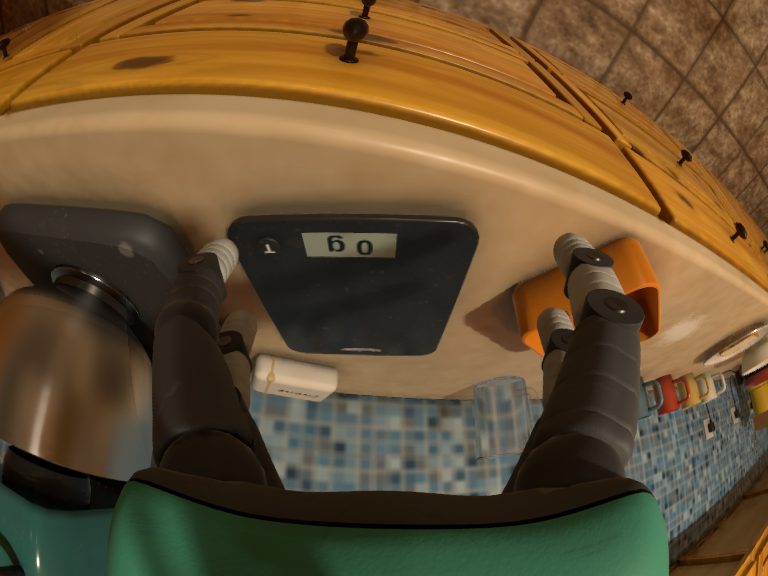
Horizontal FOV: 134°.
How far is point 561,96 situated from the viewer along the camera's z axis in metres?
0.400

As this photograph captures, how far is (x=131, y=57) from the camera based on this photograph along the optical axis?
0.190 m

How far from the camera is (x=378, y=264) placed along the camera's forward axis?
0.229 metres

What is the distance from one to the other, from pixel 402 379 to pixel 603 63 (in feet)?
3.915

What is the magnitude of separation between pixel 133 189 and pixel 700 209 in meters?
0.753

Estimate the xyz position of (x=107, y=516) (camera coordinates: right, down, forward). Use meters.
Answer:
(-0.236, 0.195, 0.159)

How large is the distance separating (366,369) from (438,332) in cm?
18.6

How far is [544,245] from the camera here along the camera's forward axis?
23.4cm

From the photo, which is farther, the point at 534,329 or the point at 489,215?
the point at 534,329

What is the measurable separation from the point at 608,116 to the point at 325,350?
621 mm

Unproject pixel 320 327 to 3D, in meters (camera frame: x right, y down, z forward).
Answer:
(-0.062, 0.038, 0.314)

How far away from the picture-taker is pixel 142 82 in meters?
0.169

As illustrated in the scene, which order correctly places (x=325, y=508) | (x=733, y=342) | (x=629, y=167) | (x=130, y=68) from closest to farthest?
1. (x=325, y=508)
2. (x=130, y=68)
3. (x=629, y=167)
4. (x=733, y=342)

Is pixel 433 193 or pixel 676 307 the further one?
pixel 676 307

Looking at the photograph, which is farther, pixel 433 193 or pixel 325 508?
pixel 433 193

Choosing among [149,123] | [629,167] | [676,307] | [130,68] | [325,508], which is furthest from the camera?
[676,307]

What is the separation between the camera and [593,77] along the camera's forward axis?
2.674 ft

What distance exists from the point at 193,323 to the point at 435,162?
6.06 inches

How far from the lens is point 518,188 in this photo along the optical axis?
19.0cm

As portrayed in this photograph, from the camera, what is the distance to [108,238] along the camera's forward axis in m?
0.175

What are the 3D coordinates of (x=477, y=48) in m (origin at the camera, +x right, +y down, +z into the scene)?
(0.149, -0.381, 0.411)

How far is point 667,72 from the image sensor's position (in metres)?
0.703

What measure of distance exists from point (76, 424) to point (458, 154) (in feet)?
0.981
